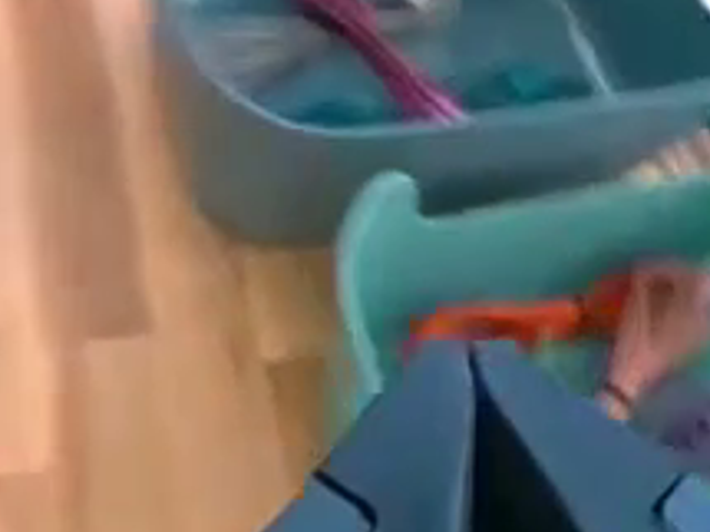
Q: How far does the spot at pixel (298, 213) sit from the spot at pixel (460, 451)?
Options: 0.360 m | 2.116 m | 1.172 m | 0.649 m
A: 0.360 m
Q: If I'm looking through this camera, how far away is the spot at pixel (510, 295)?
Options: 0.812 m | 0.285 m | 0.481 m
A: 0.481 m
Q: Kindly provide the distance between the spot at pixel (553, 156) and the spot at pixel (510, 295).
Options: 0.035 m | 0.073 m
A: 0.073 m
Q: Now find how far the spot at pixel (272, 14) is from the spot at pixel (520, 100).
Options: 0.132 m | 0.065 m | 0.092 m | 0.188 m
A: 0.132 m
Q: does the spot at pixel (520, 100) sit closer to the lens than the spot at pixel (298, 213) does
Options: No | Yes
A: No
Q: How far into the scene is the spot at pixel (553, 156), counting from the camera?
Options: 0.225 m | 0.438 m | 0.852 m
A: 0.438 m
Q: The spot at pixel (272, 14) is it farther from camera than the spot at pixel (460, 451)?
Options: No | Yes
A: Yes
